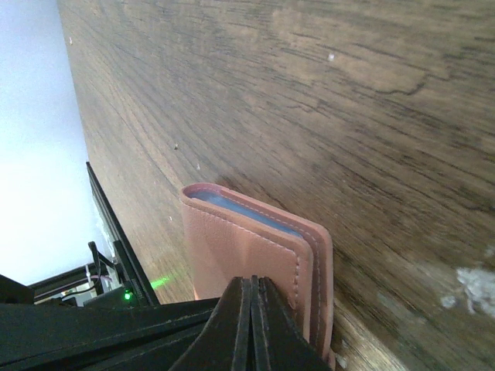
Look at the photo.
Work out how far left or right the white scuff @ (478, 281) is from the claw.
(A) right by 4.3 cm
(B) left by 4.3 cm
(A)
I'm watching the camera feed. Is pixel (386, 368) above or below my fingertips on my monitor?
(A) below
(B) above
(A)
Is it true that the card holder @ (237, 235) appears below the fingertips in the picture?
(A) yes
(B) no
(B)
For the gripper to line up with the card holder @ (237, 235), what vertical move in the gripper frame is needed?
Up by 1.5 cm.
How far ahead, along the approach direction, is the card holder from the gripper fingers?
1.1 cm.
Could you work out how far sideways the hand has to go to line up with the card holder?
Left by 0.4 cm.
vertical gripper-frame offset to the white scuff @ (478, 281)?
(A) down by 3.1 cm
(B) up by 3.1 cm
(B)
